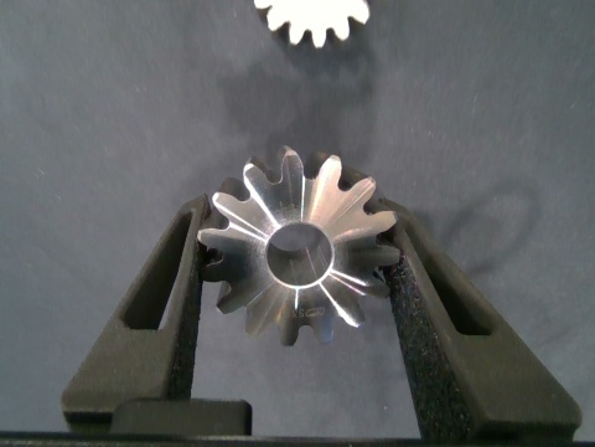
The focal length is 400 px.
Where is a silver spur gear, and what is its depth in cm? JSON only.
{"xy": [303, 253], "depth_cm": 10.8}
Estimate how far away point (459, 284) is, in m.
0.087
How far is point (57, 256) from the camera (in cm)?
18.6
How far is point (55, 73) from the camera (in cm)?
16.0
